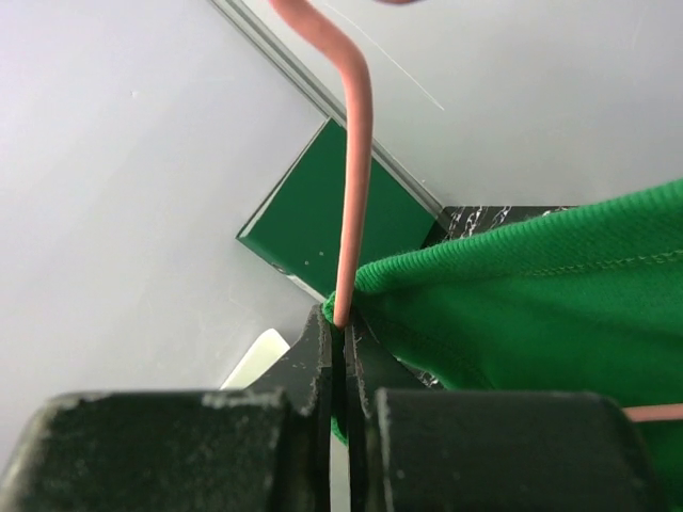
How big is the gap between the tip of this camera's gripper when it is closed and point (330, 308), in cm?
1.3

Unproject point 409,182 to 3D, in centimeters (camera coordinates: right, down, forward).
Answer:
(13.2, -16.2, 87.2)

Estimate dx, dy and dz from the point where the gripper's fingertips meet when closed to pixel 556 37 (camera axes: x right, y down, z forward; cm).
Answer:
(21.6, -24.6, 27.1)

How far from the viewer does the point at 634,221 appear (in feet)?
0.364

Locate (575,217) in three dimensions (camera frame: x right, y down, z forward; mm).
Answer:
(65, -12, 117)

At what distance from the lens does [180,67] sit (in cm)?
68.2

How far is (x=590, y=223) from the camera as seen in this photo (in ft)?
0.380

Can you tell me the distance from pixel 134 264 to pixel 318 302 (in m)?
0.342

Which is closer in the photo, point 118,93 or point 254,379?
point 254,379

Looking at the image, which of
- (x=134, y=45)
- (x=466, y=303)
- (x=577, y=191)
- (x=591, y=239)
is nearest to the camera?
(x=591, y=239)

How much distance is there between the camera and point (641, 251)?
0.381 ft

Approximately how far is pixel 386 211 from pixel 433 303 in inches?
27.77

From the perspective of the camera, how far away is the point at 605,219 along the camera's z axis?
11.3cm

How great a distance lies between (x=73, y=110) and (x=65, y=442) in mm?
749

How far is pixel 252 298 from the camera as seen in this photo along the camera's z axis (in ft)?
2.561

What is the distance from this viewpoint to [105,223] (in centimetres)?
65.8

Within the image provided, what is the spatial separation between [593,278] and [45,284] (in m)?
0.733

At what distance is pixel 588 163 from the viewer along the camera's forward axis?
0.545 metres

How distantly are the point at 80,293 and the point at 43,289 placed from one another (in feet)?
0.162

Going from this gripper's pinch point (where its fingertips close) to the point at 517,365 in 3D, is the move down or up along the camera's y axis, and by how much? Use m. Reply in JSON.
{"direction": "down", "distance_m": 0.021}

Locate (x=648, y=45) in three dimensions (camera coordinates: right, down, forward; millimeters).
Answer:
(275, -195, 375)

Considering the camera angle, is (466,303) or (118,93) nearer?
(466,303)

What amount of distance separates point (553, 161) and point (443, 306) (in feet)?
1.742

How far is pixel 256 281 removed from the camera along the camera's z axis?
0.780 metres

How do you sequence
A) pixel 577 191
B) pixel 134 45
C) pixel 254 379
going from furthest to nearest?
pixel 134 45, pixel 577 191, pixel 254 379

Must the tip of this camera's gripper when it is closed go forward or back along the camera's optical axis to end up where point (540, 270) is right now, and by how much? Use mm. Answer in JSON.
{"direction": "back", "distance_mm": 19}
